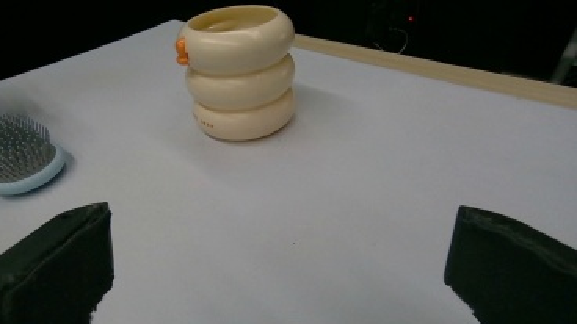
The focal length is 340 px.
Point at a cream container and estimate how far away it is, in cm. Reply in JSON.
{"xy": [239, 71], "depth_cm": 27.6}
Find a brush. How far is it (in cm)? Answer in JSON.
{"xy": [10, 157], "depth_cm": 30.3}
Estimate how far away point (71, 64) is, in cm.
55.3
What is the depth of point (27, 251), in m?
0.064
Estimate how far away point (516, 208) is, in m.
0.228
